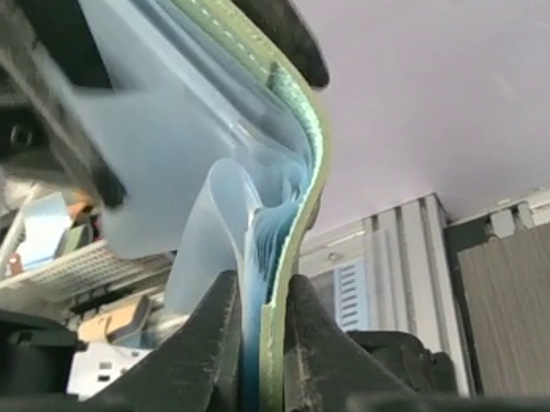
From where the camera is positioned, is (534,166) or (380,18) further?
(534,166)

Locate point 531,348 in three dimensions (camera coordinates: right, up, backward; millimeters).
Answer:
(221, -122, -587)

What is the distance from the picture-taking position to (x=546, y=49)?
0.647 metres

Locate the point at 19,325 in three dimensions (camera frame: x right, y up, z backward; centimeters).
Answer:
(-18.0, -8.5, -48.1)

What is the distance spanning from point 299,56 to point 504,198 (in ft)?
2.184

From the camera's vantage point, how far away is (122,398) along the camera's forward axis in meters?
0.081

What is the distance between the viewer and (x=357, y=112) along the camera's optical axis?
0.712m

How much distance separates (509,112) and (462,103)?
5.1cm

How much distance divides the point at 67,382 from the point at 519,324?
38.7cm

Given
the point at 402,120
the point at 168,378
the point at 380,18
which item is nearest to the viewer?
the point at 168,378

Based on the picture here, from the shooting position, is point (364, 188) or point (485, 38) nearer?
point (485, 38)

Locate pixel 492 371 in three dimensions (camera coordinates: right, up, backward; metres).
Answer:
(0.189, -0.144, -0.594)

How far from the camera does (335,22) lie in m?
0.641

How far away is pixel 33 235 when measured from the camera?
3.526ft

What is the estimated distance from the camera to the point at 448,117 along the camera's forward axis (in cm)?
70.9

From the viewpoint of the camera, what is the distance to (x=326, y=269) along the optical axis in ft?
2.594

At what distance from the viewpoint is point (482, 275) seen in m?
0.667

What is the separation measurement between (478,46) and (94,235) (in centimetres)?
59.6

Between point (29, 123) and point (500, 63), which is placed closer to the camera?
point (29, 123)

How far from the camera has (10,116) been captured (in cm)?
19.1

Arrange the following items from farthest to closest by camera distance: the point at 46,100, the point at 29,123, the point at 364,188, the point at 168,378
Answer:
1. the point at 364,188
2. the point at 29,123
3. the point at 46,100
4. the point at 168,378

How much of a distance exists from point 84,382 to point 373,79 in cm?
40.0

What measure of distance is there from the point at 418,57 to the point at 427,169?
0.145 meters
